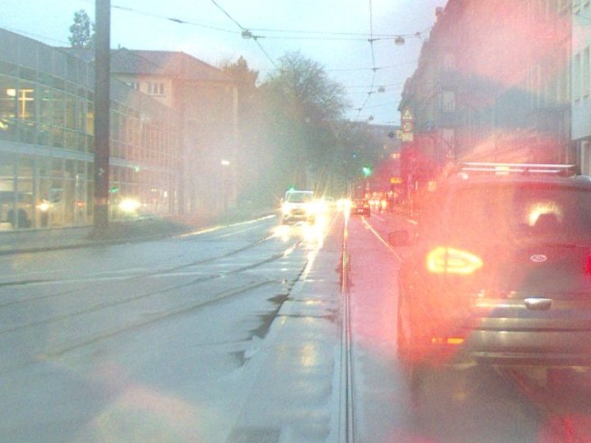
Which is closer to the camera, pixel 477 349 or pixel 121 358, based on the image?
pixel 477 349

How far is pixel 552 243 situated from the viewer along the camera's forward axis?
9482 mm

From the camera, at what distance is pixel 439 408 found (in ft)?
31.1

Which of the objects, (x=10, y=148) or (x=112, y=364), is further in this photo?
(x=10, y=148)

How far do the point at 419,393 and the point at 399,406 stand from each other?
1.06ft

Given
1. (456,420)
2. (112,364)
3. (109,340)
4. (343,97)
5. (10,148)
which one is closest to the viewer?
(456,420)

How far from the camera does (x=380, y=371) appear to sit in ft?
31.1

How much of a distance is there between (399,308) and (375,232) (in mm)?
585

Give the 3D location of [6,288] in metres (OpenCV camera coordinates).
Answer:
(-4.81, 1.07, 22.73)

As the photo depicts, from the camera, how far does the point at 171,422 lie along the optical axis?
9059 millimetres

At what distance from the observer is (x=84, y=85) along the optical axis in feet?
195

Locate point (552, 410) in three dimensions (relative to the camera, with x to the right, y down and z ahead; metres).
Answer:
(1.87, 1.32, 9.50)

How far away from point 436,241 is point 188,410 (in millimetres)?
2121

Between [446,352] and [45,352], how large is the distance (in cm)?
468

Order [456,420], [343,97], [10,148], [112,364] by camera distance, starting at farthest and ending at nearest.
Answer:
[343,97] > [10,148] > [112,364] > [456,420]

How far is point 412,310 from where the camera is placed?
31.4 feet

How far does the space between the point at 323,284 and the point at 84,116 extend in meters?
50.7

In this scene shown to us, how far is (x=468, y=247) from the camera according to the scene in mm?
9553

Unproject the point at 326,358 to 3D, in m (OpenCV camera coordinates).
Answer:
(0.23, 0.95, 9.59)

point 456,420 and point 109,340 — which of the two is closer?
point 456,420

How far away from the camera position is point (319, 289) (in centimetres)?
957

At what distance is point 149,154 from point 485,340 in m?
69.3

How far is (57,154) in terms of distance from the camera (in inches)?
2161
